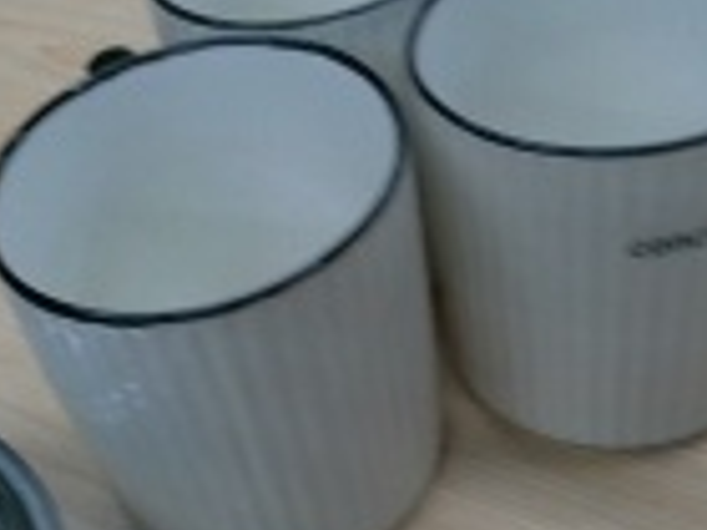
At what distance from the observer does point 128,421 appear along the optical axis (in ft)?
0.693

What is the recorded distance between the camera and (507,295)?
0.780 feet

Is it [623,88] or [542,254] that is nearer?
[542,254]

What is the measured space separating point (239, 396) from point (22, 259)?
0.186 feet

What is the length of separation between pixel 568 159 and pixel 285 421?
72 mm

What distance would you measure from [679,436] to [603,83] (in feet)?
0.287

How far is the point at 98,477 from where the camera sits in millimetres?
286

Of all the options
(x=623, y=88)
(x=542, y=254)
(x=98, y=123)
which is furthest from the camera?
(x=623, y=88)

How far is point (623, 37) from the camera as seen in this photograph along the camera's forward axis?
0.269m

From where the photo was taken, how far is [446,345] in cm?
29.5

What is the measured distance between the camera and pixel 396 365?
8.90 inches

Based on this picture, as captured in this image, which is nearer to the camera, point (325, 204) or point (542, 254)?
point (542, 254)

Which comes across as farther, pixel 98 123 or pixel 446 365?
pixel 446 365

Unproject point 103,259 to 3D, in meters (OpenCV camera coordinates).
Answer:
(-0.058, -0.001, 0.256)

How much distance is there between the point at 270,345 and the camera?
0.195 m

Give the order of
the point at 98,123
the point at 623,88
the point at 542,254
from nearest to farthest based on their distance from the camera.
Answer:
the point at 542,254
the point at 98,123
the point at 623,88

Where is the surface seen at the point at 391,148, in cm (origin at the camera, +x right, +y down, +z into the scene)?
(0.7, -2.2, 22.1)

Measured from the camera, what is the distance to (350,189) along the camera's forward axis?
25.1 centimetres

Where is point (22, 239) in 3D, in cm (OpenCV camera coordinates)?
(-6.8, -0.5, 22.7)

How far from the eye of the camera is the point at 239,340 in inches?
7.59

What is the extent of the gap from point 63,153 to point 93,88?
0.017 metres

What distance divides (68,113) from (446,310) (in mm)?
101
